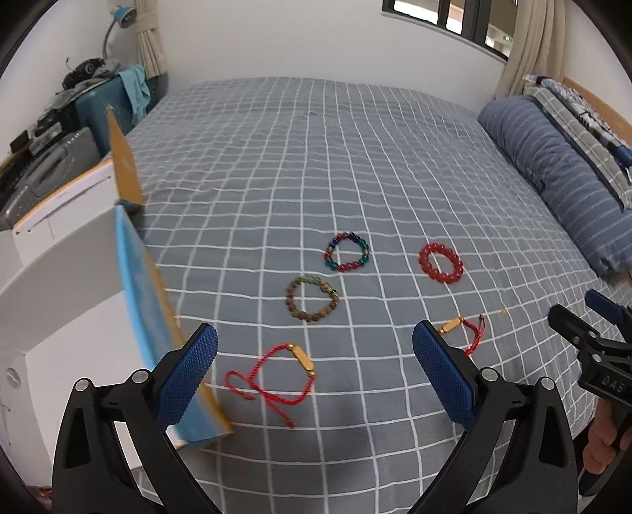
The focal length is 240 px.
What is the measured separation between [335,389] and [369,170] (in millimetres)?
425

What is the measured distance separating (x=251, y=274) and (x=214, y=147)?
1.356 feet

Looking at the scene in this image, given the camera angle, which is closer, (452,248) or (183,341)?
(183,341)

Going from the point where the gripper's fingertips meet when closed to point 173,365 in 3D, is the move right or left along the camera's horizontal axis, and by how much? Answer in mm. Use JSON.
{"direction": "left", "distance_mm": 51}

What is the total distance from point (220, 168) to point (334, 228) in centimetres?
28.9

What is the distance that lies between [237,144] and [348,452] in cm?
62.9

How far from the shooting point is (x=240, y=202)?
383mm

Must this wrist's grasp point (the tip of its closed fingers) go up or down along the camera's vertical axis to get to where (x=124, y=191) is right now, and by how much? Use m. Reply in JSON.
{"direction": "up", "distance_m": 0.113}

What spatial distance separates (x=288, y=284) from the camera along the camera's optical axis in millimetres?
287

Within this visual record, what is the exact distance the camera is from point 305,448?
17.3 centimetres

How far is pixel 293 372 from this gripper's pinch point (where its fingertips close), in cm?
12.0

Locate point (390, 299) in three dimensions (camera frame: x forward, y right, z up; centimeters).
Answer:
(28.1, 9.2, -4.8)

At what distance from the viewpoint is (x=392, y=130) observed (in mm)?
663

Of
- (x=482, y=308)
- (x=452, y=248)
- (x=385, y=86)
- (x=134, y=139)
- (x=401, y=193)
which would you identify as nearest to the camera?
(x=482, y=308)

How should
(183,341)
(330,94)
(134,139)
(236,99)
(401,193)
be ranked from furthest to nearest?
(330,94) > (236,99) > (134,139) > (401,193) > (183,341)

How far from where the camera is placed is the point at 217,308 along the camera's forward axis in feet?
0.84

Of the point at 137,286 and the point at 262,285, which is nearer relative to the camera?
the point at 137,286

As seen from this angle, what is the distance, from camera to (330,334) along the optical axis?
0.818 feet

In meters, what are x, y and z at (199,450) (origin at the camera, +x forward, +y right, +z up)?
(0.159, -0.110, -0.183)

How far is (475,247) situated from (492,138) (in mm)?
828

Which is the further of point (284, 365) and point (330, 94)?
point (330, 94)

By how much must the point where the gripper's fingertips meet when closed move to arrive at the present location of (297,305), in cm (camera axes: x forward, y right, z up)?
(13.8, -1.8, -1.7)

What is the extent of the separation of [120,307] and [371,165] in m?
0.53

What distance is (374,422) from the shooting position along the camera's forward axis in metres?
0.20

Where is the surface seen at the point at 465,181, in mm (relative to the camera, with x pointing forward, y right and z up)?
(523, 397, 205)

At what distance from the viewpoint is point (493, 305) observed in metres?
0.28

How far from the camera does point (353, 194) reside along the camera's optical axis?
417 mm
